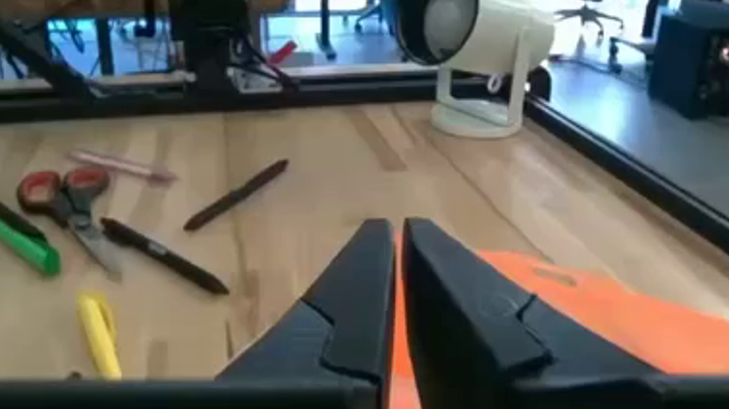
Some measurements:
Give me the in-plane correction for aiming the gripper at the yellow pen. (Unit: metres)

left: 0.161 m, down: 0.159 m

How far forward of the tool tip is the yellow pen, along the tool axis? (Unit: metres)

0.214 m

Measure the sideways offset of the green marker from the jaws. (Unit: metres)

left: 0.228 m

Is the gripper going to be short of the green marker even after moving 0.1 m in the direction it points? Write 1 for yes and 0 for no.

1

